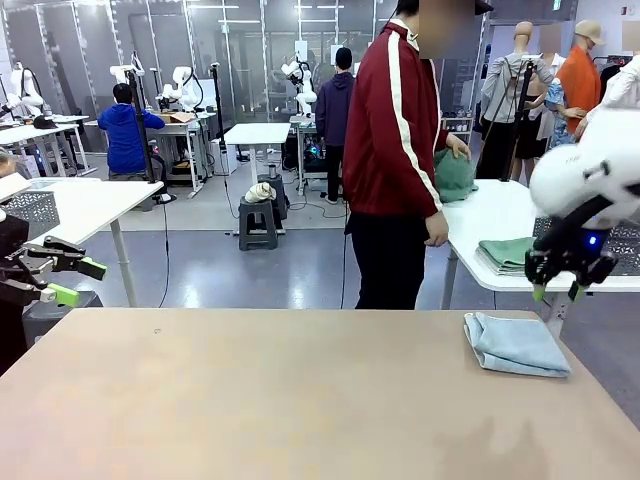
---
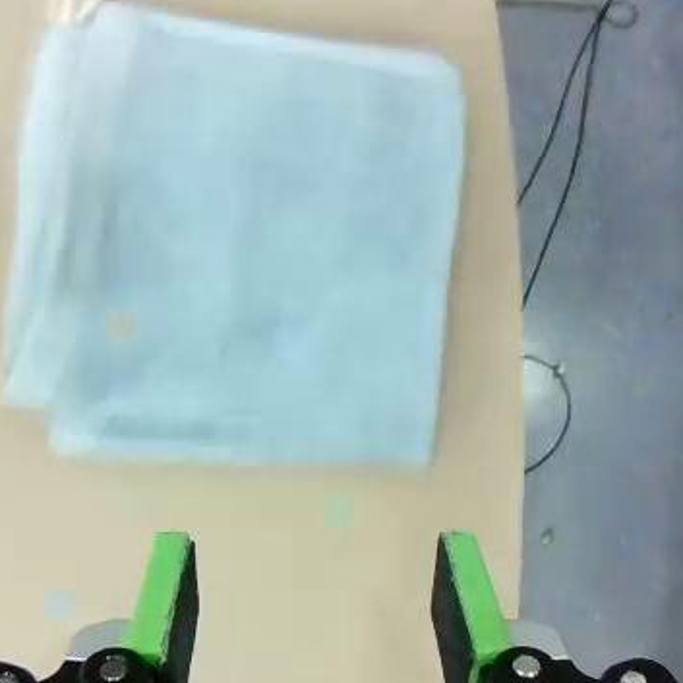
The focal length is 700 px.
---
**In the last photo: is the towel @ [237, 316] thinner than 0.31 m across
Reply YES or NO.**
YES

